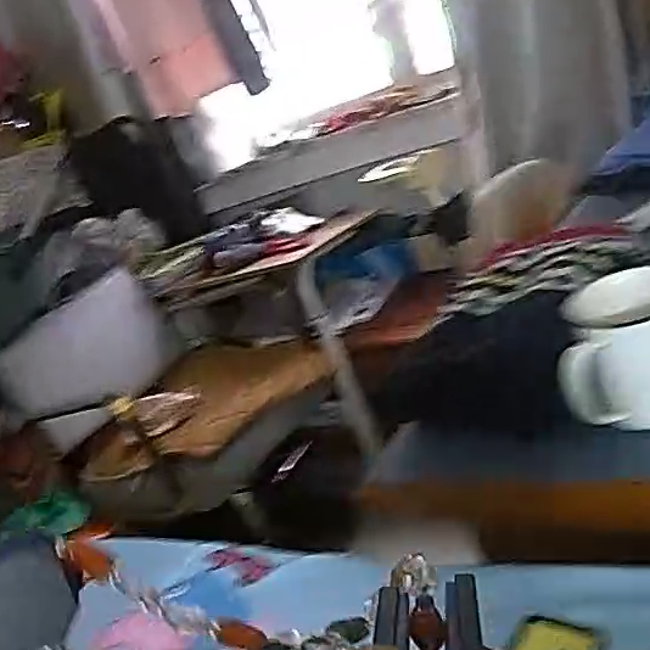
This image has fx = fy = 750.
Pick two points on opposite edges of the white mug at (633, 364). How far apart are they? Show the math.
True span ≈ 11.1 cm
Endpoints: (620, 271), (642, 429)
Span in pixels = √((642 − 620)² + (429 − 271)²) = 160 px
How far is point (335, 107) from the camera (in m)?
1.96
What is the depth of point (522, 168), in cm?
115.0
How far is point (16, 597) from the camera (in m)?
0.11
